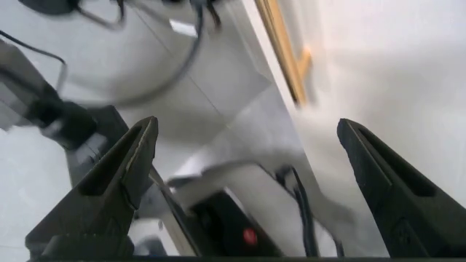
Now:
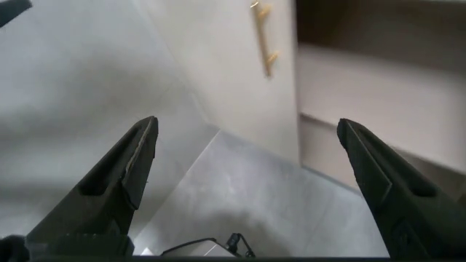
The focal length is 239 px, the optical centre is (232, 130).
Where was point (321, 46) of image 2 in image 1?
out of view
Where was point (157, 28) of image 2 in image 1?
out of view
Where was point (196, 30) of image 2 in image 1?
out of view
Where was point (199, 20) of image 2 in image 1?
out of view
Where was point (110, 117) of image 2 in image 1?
[136, 35]
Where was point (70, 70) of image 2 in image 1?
out of view
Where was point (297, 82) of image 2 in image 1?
out of view
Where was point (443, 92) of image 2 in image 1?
out of view
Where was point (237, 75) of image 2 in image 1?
out of view
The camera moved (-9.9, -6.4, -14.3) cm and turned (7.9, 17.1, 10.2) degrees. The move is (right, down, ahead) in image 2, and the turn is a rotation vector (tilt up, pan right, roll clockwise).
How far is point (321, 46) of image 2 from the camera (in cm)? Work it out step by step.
In image 1: out of view, so can't triangulate
Depth ≈ 68.9 cm
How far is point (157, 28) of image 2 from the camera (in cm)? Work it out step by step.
In image 1: out of view, so can't triangulate
Depth ≈ 60.0 cm
